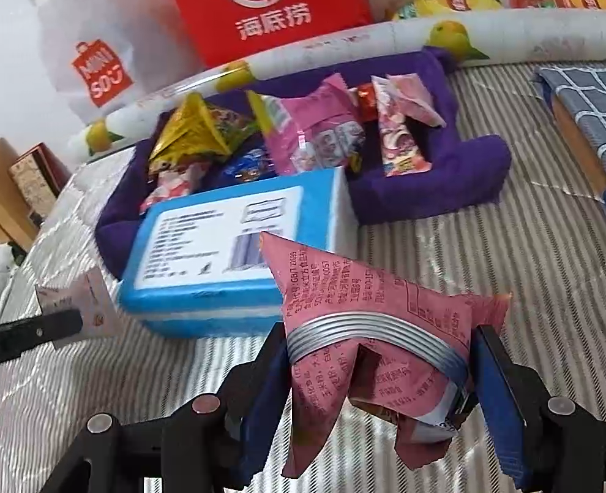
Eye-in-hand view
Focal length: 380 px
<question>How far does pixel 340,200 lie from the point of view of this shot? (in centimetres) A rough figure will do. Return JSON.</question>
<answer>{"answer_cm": 22}</answer>
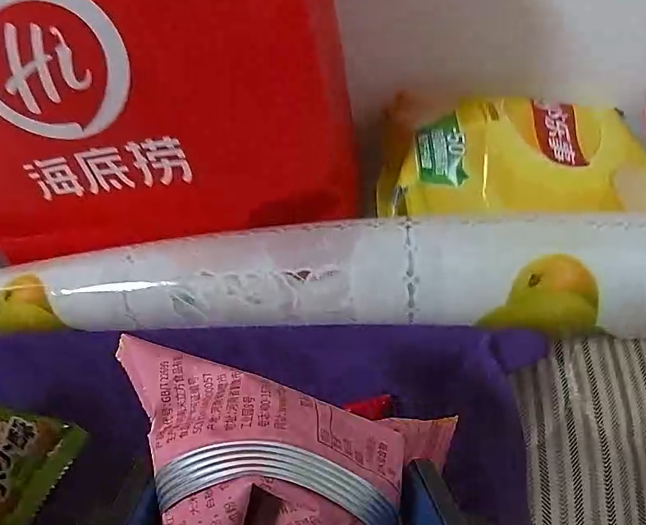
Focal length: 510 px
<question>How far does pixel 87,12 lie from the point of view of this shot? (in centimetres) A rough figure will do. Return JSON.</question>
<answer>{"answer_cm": 16}</answer>
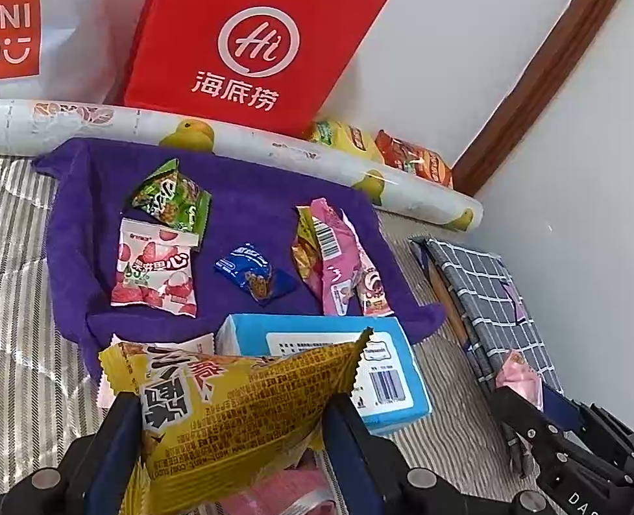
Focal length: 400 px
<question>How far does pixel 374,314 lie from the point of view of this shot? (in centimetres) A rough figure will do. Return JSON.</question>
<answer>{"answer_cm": 41}</answer>
